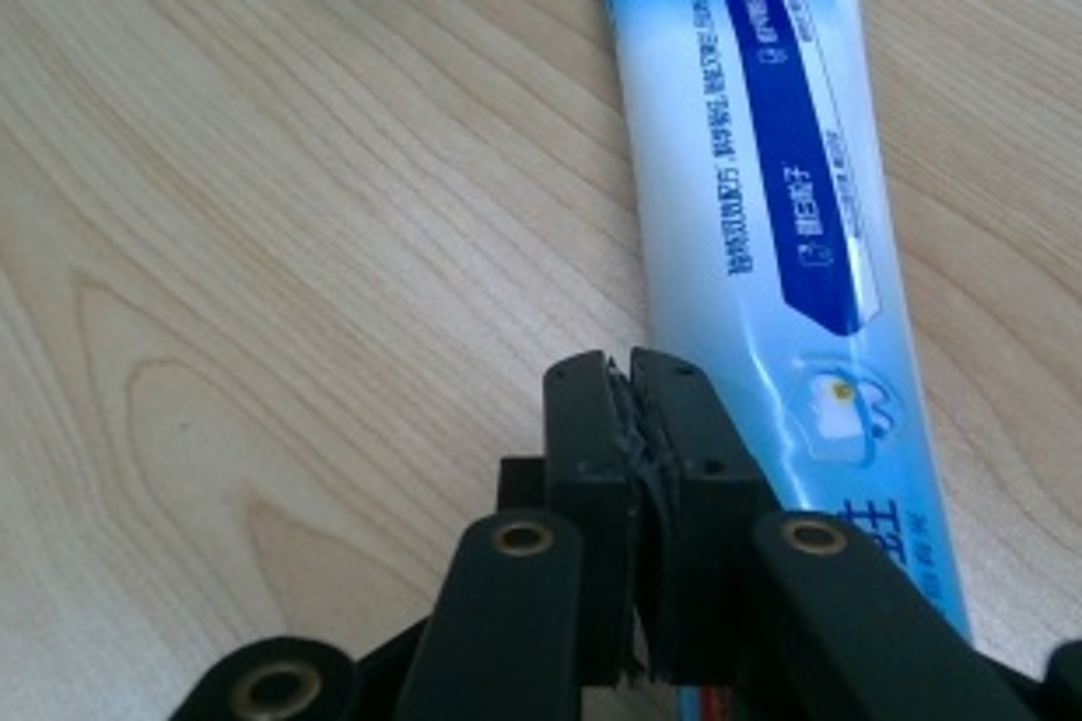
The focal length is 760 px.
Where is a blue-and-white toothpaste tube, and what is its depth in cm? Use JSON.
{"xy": [768, 236], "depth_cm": 11.6}
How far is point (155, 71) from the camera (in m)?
0.192
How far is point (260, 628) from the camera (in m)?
0.131
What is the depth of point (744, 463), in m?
0.075
